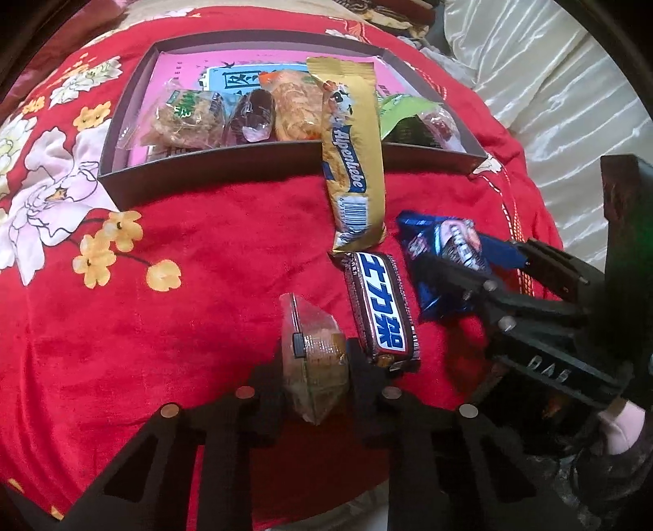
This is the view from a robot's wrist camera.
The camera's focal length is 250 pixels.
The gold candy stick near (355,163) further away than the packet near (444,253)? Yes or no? no
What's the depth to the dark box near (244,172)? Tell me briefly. Approximately 12.0 cm.
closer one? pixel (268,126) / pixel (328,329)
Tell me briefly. Closer: pixel (328,329)
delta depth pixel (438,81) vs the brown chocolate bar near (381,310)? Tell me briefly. Estimated 16.7 cm.
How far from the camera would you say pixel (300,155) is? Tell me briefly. About 12.3 cm.
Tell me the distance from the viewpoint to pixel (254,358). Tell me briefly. 10.9 cm.
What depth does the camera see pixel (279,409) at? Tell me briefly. Depth: 7.2 cm.
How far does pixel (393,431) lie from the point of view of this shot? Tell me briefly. 6.4 cm from the camera.
